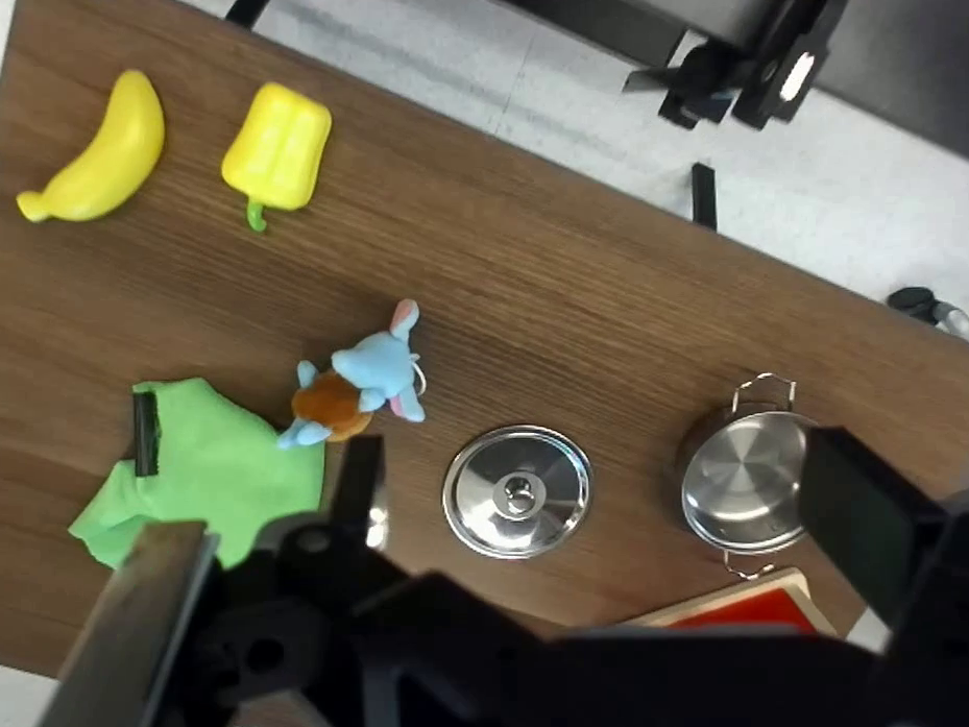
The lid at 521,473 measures 10 cm across.
